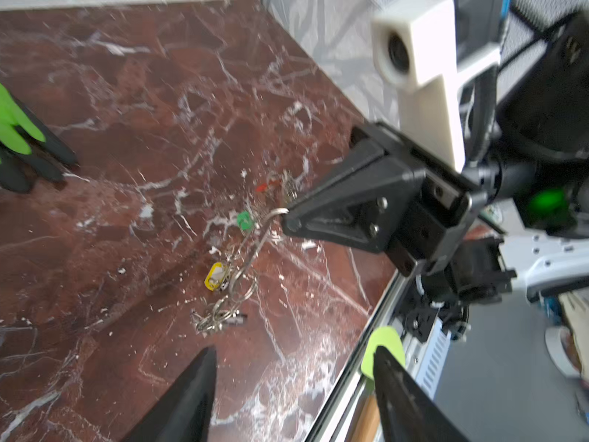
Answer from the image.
<question>Find the distance between point (176,403) and the camera. Measure in centimeters. Answer in a sentence.</question>
<answer>From the viewpoint of this photo, point (176,403) is 6.8 centimeters away.</answer>
<question>Camera distance of the green key in centimeters? Answer in a sentence. If it isn't there, say "missing".</question>
<answer>The distance between the lens and the green key is 38.7 centimeters.</answer>
<question>What's the camera depth reading for the red key in centimeters? Answer in a sentence. If it isn't there, say "missing".</question>
<answer>The camera sees the red key at a depth of 42.9 centimeters.</answer>
<question>the depth at point (344,394) in centimeters? Answer in a sentence.</question>
<answer>The scene depth at point (344,394) is 34.3 centimeters.</answer>
<question>Locate a yellow key and estimate the distance from the camera (centimeters). If it isn't there, say "missing".</question>
<answer>(215,276), 33.3 centimeters</answer>
